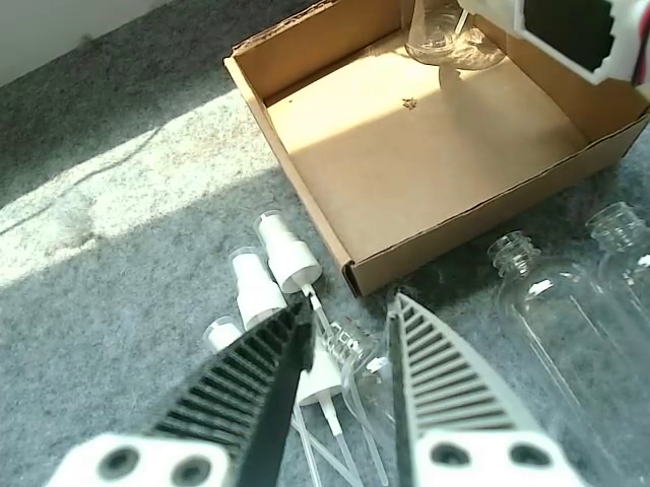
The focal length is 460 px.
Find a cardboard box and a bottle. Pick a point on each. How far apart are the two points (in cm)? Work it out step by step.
Cardboard box: at (407, 156), depth ≈ 25.3 cm
Bottle: at (574, 327), depth ≈ 20.1 cm
Difference in the image plane ≈ 10.5 cm
Depth difference = 25.3 - 20.1 = 5.2 cm
Distance = √(difference in the image plane² + depth difference²) = √(10.5² + 5.2²) = 11.7 cm
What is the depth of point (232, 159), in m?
0.282
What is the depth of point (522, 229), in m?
0.224
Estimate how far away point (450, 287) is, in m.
0.220
